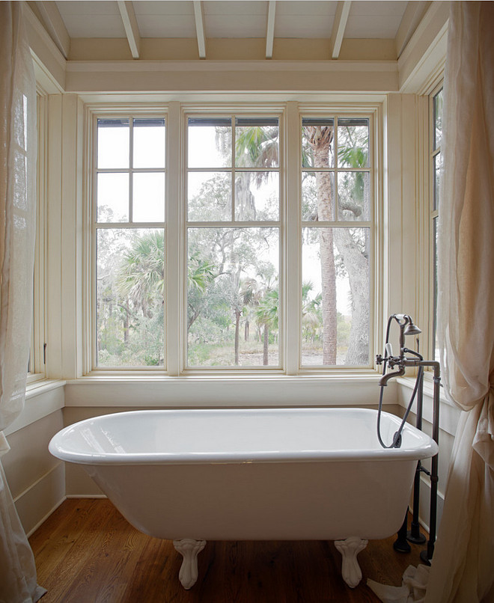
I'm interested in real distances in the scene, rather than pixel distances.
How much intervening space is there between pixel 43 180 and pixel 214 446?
1937 mm

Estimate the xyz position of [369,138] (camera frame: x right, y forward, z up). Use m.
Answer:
(0.83, 2.43, 1.10)

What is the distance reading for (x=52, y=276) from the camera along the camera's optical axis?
227 cm

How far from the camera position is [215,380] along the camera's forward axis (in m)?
2.23

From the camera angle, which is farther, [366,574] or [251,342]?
[251,342]

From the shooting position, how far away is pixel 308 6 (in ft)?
7.16

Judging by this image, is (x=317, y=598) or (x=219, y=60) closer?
(x=317, y=598)

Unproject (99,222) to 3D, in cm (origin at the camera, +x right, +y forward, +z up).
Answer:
(-100, 242, 53)

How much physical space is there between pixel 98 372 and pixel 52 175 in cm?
129

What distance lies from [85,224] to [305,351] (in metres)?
1.68

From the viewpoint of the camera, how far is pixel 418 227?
7.45 feet

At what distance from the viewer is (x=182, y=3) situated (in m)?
2.17

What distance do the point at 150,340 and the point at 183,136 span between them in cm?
138

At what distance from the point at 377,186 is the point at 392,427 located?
1.51 m

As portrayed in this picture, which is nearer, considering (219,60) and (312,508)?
(312,508)

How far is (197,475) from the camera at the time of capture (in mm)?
1420

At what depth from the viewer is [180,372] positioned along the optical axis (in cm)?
235

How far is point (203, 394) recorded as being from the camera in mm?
2234

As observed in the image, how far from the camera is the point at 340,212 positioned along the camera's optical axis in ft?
7.95

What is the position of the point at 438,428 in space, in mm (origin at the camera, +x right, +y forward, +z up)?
(954, 1786, -630)

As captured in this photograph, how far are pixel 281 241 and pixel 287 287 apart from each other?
12.5 inches
